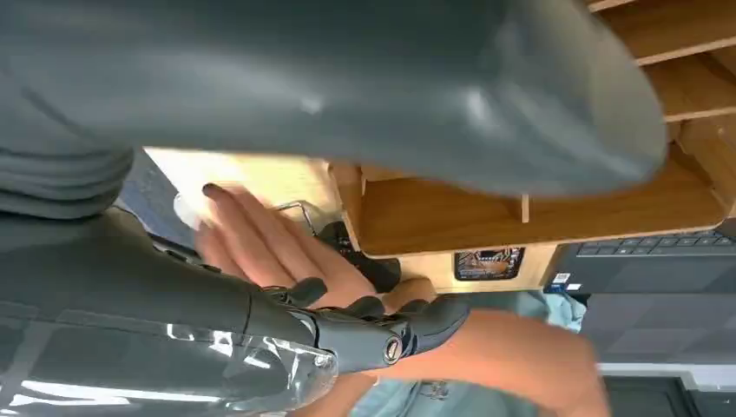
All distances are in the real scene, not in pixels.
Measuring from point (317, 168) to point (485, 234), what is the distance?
0.200m

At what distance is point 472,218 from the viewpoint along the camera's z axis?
0.746 feet

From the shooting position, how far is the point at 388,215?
0.801 ft

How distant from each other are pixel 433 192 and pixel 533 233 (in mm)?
66

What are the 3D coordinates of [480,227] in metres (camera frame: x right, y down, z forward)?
(0.066, 0.009, 0.223)

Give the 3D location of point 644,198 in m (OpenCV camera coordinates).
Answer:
(0.154, -0.007, 0.208)

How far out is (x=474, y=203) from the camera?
233mm

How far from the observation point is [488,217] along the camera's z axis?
0.225 metres

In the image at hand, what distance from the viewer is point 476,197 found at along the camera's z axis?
23.6 cm

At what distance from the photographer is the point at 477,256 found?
1.531 feet

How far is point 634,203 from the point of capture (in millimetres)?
208

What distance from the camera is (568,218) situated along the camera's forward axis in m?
0.212

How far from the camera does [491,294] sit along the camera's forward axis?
56.4 cm

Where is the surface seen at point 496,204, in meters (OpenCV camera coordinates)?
(0.078, -0.004, 0.229)
